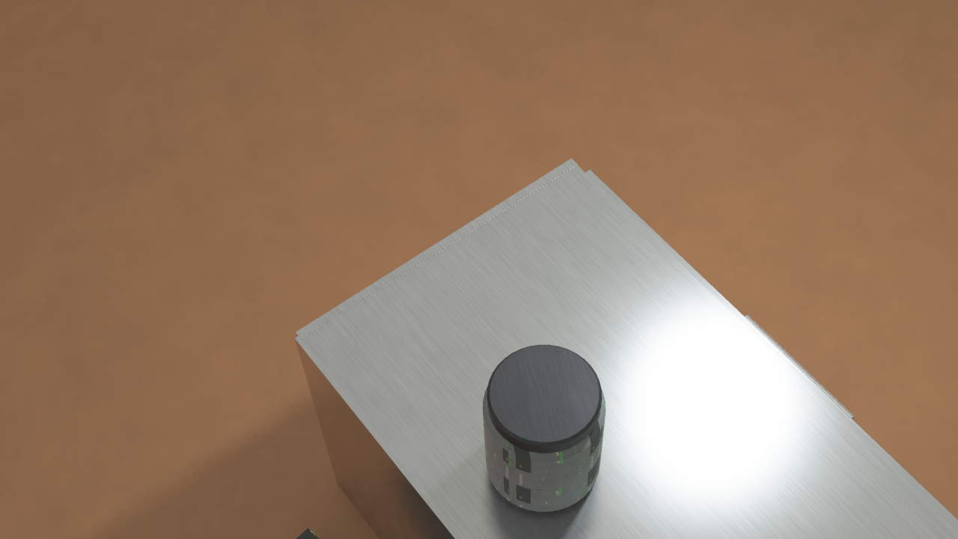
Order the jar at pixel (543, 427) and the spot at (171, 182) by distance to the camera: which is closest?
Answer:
The jar at pixel (543, 427)
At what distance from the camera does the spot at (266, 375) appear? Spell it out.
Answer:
Four feet
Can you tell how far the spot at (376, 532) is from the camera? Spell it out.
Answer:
Four feet
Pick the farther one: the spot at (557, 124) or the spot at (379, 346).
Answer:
The spot at (557, 124)
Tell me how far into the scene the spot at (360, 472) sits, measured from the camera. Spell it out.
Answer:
Four feet
